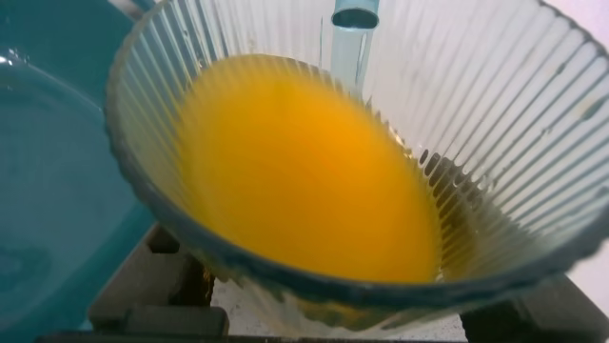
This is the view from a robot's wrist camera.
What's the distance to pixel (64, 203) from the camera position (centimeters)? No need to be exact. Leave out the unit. 19
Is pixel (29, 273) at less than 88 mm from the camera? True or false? False.
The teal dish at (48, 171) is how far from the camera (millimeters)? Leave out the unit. 191
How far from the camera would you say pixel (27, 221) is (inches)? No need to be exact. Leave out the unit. 7
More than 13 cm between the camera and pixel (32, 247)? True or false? True.
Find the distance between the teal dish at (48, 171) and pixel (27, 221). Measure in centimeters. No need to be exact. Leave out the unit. 3
